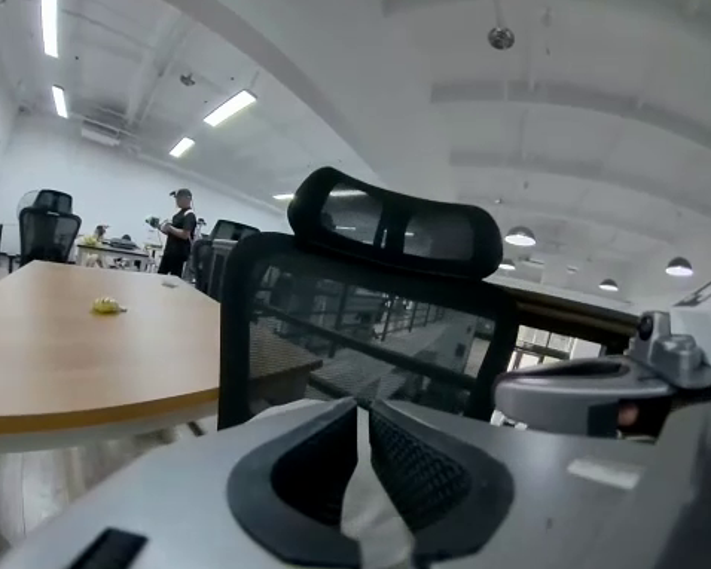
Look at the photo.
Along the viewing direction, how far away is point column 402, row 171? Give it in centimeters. 259.1
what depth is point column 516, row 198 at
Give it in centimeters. 407.4
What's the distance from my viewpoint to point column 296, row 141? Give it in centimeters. 394.4
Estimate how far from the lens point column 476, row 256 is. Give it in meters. 0.358
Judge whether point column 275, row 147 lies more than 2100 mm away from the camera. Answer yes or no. Yes.
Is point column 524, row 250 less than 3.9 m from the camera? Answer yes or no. No.
